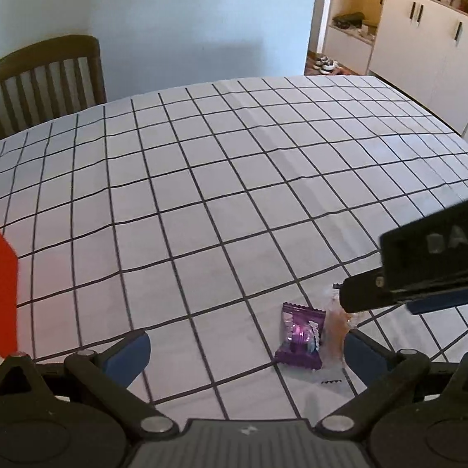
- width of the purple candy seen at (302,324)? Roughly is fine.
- I'd estimate 2 centimetres.
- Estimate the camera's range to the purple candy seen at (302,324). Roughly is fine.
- Around 18 centimetres.
